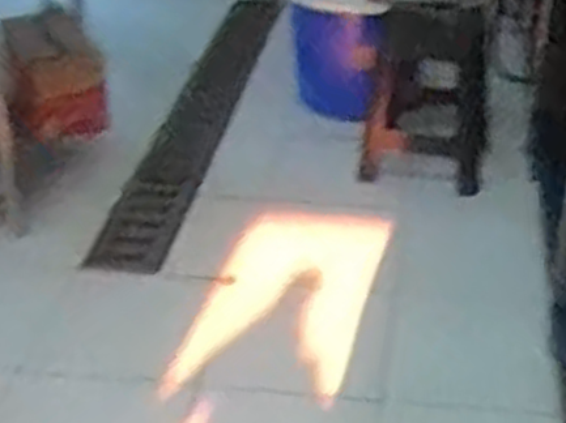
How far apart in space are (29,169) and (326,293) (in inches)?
31.50

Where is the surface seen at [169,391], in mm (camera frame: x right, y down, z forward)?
(-255, 407, 2412)

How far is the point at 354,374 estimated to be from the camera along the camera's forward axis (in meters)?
2.286

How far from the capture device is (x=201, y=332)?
248.9cm

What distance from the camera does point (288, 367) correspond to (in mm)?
2392

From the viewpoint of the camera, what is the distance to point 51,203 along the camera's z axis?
111.05 inches

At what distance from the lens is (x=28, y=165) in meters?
2.637

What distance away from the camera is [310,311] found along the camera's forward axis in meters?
2.477

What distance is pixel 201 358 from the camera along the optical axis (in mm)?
2454

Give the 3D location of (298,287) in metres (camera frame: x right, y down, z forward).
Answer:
(0.039, 0.184, 2.533)

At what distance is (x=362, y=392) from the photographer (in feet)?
7.406

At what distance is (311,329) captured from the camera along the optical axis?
8.074 ft

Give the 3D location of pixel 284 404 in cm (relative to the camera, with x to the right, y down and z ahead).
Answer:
(0.4, 42.5, 232.4)

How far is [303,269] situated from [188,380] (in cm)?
37.8
